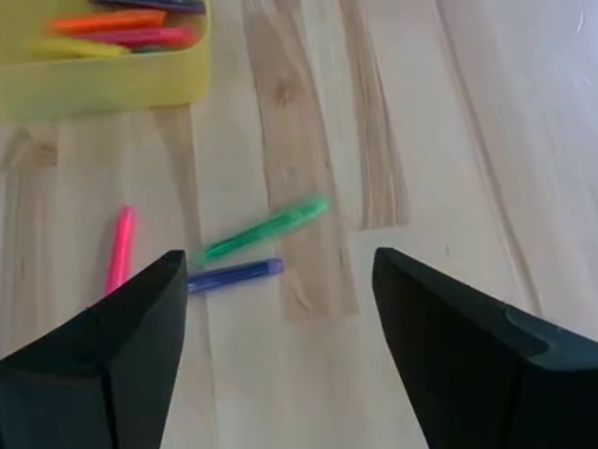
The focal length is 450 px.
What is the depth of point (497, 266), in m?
0.266
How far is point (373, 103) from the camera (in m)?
0.302
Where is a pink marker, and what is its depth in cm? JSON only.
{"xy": [118, 269], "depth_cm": 26.9}
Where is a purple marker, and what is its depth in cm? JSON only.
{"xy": [211, 280], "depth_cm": 26.7}
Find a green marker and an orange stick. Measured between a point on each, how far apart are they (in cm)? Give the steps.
Green marker: pixel (302, 212), depth: about 27.7 cm
Orange stick: pixel (133, 18), depth: about 31.9 cm
Offset across the image: about 17.7 cm
Depth offset = 31.9 - 27.7 = 4.2 cm
Total distance = sqrt(offset across the image^2 + depth offset^2) = sqrt(17.7^2 + 4.2^2) = 18.2 cm
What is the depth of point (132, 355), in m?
0.066
